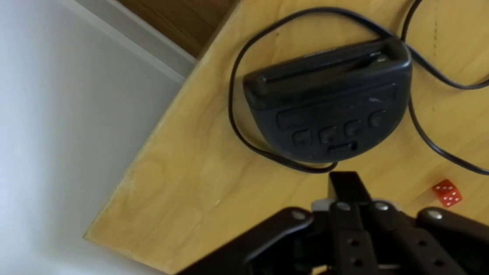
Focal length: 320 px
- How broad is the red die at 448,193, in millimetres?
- 18 millimetres.
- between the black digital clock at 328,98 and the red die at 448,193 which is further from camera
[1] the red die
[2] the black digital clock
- [1] the red die
